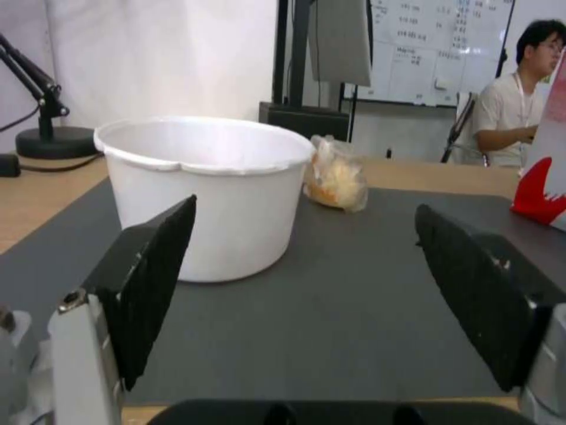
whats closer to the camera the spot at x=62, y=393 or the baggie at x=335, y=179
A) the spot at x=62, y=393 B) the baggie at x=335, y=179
A

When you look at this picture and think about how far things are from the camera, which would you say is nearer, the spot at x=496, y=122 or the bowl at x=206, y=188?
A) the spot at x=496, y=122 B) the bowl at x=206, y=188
B

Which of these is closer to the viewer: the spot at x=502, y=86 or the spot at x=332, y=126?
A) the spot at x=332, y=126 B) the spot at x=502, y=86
A

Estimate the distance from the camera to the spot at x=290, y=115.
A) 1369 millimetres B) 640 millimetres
B

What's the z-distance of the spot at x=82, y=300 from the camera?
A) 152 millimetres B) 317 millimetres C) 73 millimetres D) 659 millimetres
C

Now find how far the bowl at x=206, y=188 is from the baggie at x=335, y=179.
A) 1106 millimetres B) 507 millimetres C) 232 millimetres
C

